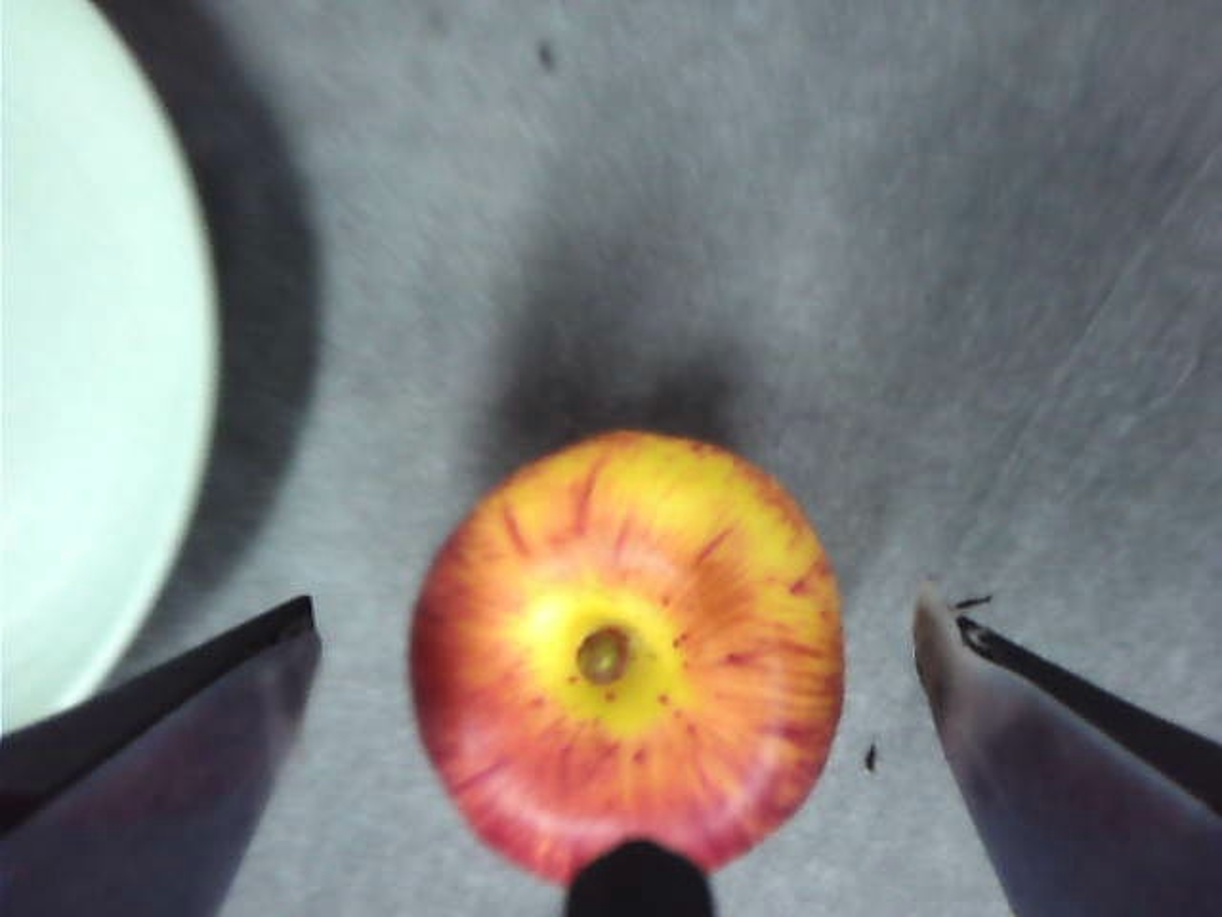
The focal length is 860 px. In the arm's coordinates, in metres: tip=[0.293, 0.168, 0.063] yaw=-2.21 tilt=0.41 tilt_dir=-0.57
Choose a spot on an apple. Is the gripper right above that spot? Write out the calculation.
Apple: at (627, 652)
Where the gripper would land: (625, 622)
Offset right in the picture ≈ 0.001 m
Offset up in the picture ≈ -0.003 m
Picture right, in the arm's axes = (cos(yaw), sin(yaw)) = (cos(-2.21), sin(-2.21)) = (-0.597, -0.803)
Picture up, in the arm's axes = (-sin(yaw), cos(yaw)) = (0.803, -0.597)
Move = offset right × picture right + offset up × picture up = 0.001 × (-0.597, -0.803) + (-0.003) × (0.803, -0.597) = (-0.003, 0.001) m
Target = tip + move = (0.293, 0.168) + (-0.003, 0.001) = (0.290, 0.169) m
Distance to move = √((-0.003)² + 0.001²) = 0.003 m
Lined up (within 0.02 m)? 0.003 < 0.02, so yes
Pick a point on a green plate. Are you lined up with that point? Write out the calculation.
Green plate: at (86, 421)
Where the gripper would land: (625, 622)
Offset right in the picture ≈ -0.114 m
Offset up in the picture ≈ 0.032 m
Picture right, in the arm's axes = (cos(yaw), sin(yaw)) = (cos(-2.21), sin(-2.21)) = (-0.597, -0.803)
Picture up, in the arm's axes = (-sin(yaw), cos(yaw)) = (0.803, -0.597)
Move = offset right × picture right + offset up × picture up = -0.114 × (-0.597, -0.803) + 0.032 × (0.803, -0.597) = (0.094, 0.072) m
Target = tip + move = (0.293, 0.168) + (0.094, 0.072) = (0.387, 0.240) m
Distance to move = √(0.094² + 0.072²) = 0.118 m
Lined up (within 0.02 m)? 0.118 ≥ 0.02, so no
